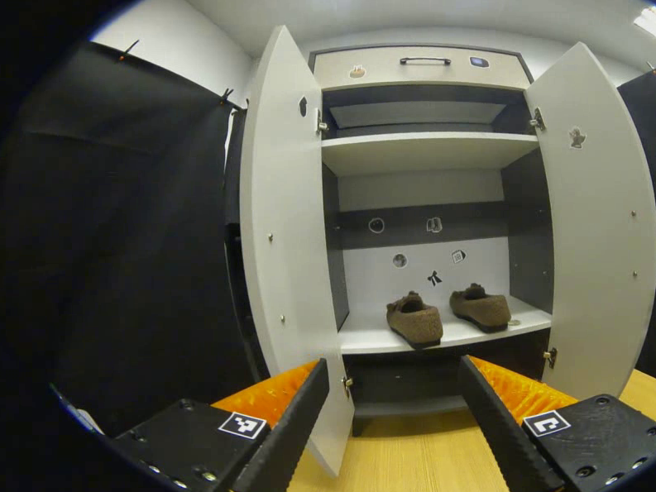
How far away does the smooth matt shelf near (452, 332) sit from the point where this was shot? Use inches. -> ~18.3 in
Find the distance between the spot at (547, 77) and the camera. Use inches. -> ~10.9 in
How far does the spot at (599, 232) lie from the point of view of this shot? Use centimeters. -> ~23.5 cm
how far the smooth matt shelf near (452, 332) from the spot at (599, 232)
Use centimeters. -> ~35.7 cm
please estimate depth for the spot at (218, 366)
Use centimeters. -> ~85.6 cm
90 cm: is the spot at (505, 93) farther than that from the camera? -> no
